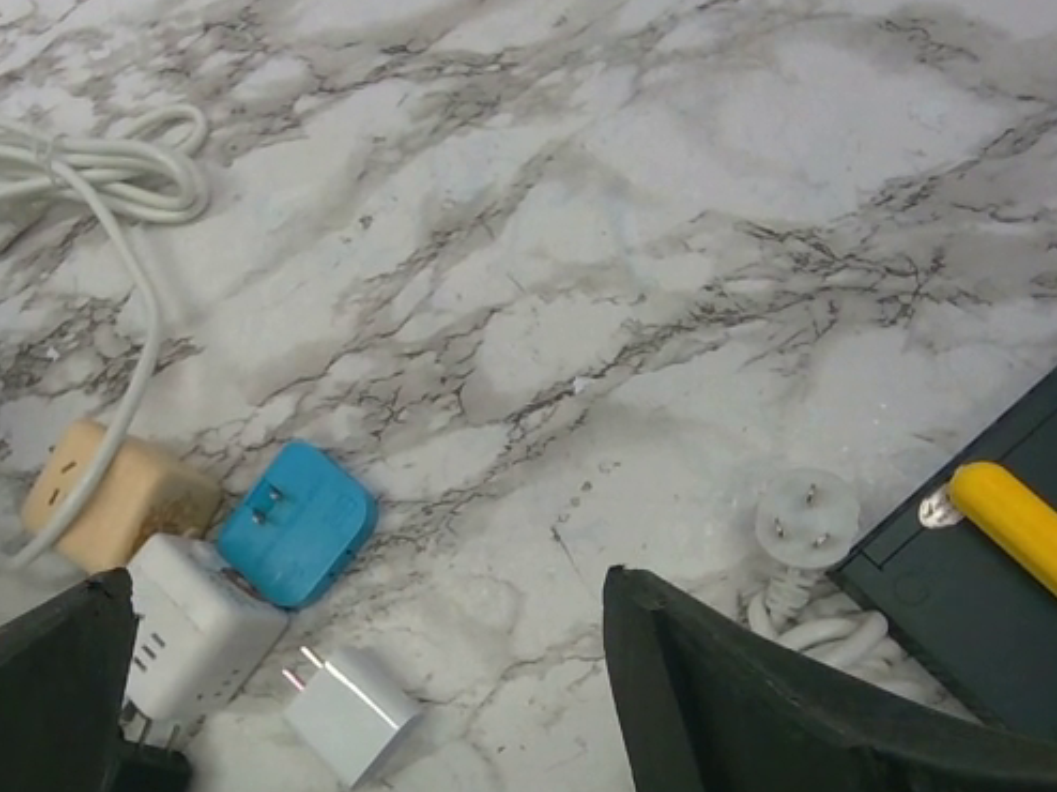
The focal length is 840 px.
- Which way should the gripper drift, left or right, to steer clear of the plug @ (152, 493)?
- Right.
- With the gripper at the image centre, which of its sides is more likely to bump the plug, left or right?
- Left.
